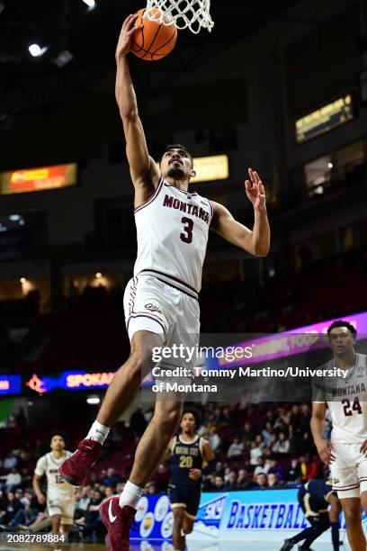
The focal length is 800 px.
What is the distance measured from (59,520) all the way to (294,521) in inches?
151

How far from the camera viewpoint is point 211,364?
22.4ft

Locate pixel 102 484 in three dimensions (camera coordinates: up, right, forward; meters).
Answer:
(-4.47, -1.74, 17.16)

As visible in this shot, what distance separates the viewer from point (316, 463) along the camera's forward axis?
13.7 m

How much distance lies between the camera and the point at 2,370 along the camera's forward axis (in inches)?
1193

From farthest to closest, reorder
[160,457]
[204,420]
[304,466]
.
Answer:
1. [204,420]
2. [304,466]
3. [160,457]

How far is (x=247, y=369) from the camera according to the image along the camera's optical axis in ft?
25.9

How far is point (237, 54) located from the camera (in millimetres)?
34000

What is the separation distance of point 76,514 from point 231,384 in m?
10.2

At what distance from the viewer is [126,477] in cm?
2083

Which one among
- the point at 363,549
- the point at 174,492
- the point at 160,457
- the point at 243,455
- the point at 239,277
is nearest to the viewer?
the point at 160,457

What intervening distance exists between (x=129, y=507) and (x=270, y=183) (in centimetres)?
2844

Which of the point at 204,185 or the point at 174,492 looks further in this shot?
the point at 204,185

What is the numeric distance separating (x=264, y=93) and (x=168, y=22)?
2820cm

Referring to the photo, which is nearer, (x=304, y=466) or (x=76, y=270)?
(x=304, y=466)

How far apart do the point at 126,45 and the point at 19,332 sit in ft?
90.8

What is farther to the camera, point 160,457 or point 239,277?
point 239,277

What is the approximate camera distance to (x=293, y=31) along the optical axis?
104 feet

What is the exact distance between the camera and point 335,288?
25.0 meters

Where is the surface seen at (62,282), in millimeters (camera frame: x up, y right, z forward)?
(-307, -5499, 36500)

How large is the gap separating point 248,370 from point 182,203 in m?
2.76

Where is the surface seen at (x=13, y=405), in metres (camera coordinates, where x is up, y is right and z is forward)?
(-5.18, -6.75, 31.98)

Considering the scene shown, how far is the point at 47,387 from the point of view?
2831 centimetres
